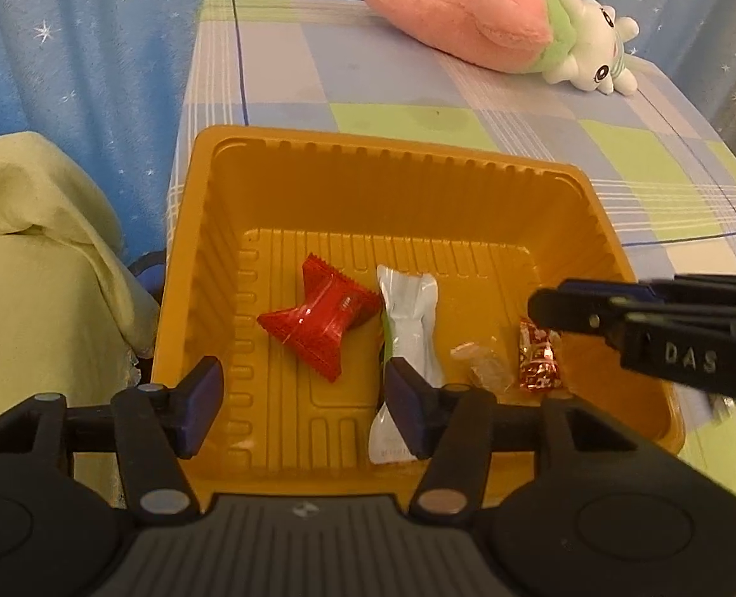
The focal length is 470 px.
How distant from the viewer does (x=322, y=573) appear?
0.049 m

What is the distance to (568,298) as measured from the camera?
0.641 feet

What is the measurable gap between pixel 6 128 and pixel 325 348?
0.803 meters

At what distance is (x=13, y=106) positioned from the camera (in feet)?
1.948

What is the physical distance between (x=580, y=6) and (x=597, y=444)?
0.564 metres

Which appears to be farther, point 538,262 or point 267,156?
point 538,262

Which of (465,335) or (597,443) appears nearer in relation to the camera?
(597,443)

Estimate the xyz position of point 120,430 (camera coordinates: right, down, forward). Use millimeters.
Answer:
(-47, 27, 81)

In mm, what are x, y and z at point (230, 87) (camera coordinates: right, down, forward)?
(-121, -190, 383)

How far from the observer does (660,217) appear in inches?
16.89

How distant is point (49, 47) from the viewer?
511 millimetres

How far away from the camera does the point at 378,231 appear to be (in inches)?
12.75

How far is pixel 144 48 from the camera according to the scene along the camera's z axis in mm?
587

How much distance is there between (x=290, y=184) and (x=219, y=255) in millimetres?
70

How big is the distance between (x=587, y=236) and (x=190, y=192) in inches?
10.14

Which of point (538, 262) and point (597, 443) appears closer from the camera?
point (597, 443)

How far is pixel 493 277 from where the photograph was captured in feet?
1.088

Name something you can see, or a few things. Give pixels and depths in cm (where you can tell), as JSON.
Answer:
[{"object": "orange tray", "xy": [381, 149], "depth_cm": 28.3}, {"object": "red snack", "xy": [317, 323], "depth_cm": 24.2}, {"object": "clear-wrapped candy", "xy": [485, 367]}, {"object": "white packet", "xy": [409, 339], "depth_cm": 25.8}, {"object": "small red-and-silver candy", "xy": [539, 358], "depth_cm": 28.6}]
